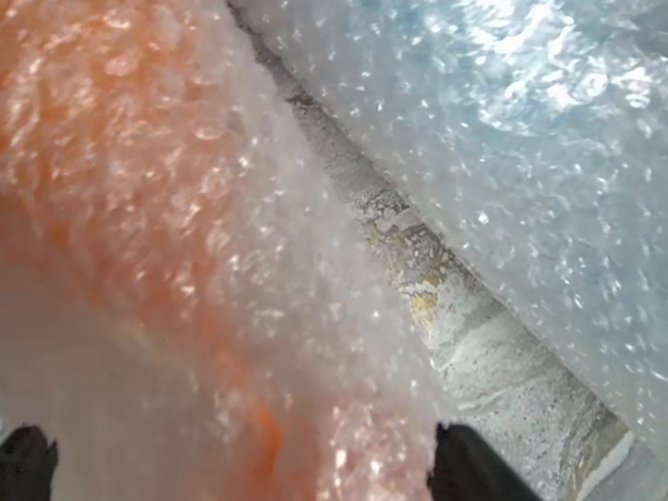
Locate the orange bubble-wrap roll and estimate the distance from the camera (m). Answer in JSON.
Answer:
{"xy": [11, 33], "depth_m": 0.086}

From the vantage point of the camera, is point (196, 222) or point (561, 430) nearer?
point (196, 222)

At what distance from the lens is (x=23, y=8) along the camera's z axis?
8.6 centimetres

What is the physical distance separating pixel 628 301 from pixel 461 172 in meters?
0.059

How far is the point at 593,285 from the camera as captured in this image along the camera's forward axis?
17.9 centimetres

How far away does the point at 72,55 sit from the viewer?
9.0 centimetres

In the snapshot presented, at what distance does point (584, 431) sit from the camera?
0.858ft

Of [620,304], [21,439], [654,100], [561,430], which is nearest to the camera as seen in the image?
[21,439]

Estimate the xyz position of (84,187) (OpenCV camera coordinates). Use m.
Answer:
(-0.045, -0.011, 0.096)

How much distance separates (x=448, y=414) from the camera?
0.741ft

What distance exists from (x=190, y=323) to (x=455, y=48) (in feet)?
0.288

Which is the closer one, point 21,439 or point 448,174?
point 21,439

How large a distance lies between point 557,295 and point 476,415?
0.070 metres

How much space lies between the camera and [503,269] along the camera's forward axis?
18.8cm

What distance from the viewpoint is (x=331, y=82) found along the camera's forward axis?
159 millimetres

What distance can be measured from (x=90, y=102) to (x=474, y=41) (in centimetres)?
9.2

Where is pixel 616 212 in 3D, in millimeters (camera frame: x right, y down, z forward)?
(73, -11, 163)

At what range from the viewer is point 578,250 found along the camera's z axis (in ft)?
0.566
